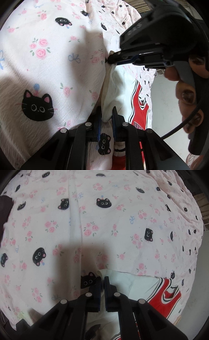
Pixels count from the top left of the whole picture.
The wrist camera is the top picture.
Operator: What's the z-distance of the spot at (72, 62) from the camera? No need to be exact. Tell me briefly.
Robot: The distance between the lens and the spot at (72, 62) is 3 inches.
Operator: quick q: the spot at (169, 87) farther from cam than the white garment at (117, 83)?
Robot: yes
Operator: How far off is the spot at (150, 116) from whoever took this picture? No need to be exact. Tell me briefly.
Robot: The spot at (150, 116) has a depth from the camera of 20 inches.
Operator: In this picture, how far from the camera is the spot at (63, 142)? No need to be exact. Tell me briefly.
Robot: The spot at (63, 142) lies at roughly 2 inches from the camera.
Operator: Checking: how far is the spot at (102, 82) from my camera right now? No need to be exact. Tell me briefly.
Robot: The range from the camera to the spot at (102, 82) is 5 inches.
